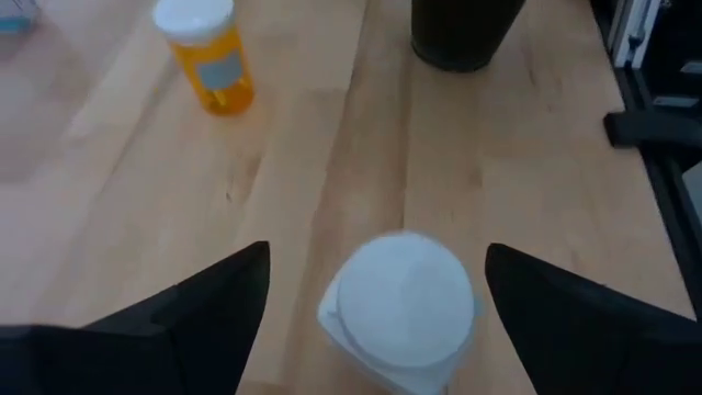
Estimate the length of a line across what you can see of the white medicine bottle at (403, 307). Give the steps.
Actual size ≈ 4.2 cm
Edges: (343, 265), (465, 351)
Apparent size = √((465 − 343)² + (351 − 265)²) = 149 px
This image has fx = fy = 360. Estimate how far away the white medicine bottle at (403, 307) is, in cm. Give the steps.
Distance = focal length × actual size / apparent size = 360 × 4.2 / 149 = 10.1 cm
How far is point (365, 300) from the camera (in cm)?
10.2
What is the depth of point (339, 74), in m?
0.270
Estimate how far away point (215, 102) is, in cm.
23.7
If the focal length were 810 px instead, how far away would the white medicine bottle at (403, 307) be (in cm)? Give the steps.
Distance = focal length × actual size / apparent size = 810 × 4.2 / 149 = 22.8 cm
